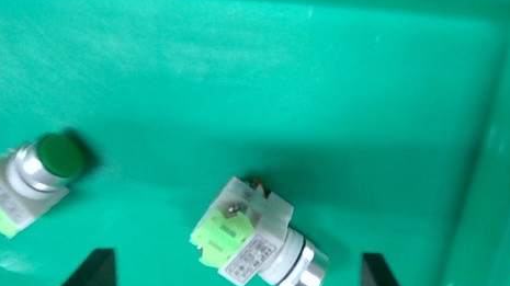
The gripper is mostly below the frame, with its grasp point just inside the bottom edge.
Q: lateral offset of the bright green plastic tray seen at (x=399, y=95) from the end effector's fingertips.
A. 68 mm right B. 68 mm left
A. 68 mm right
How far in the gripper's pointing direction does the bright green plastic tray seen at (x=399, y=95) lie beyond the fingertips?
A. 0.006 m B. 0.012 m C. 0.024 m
C. 0.024 m
